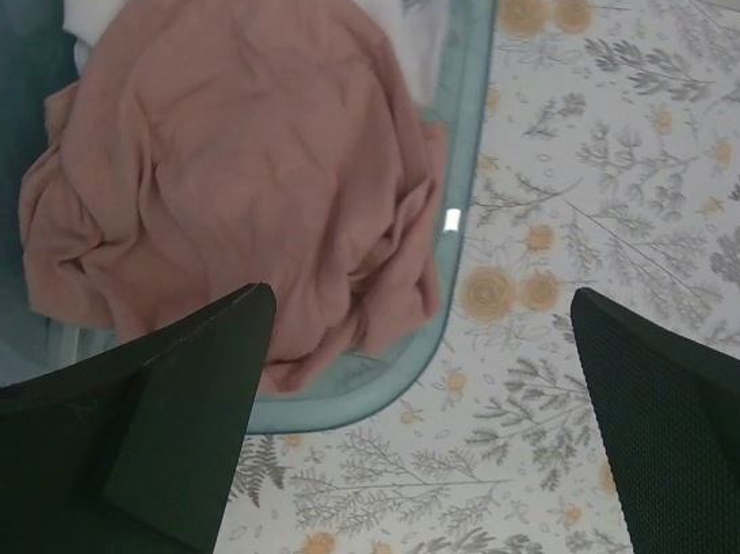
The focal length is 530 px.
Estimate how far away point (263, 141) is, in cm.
28.1
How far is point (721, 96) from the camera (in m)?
0.407
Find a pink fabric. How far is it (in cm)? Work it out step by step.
Location: (239, 141)
Edge pixels: (51, 96), (432, 230)
Size in pixels = sqrt((432 - 51)^2 + (230 - 96)^2) = 404 px
True size: about 21.4 cm
Distance from the camera = focal length * true size / size in pixels = 530 * 21.4 / 404 = 28.1 cm
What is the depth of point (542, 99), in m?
0.378
